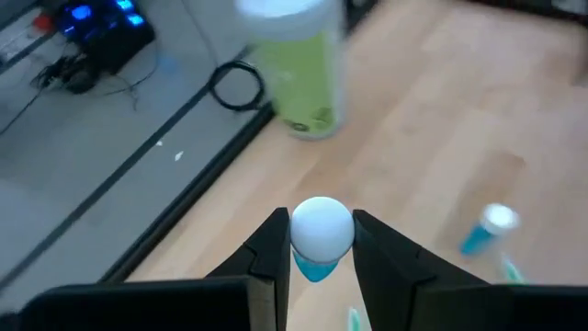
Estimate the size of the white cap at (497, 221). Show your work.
Actual size ~ 2.9 cm
Edge pixels: (492, 233), (506, 206)
Apparent size = sqrt((506 - 492)**2 + (233 - 206)**2) = 30 px
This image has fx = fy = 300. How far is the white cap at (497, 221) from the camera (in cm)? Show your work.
Distance = focal length * actual size / apparent size = 300 * 2.9 / 30 = 29.0 cm
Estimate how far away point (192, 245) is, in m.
0.421
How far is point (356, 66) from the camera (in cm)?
52.3
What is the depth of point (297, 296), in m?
0.361
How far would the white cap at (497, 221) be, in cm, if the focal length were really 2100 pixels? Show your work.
Distance = focal length * actual size / apparent size = 2100 * 2.9 / 30 = 203.0 cm
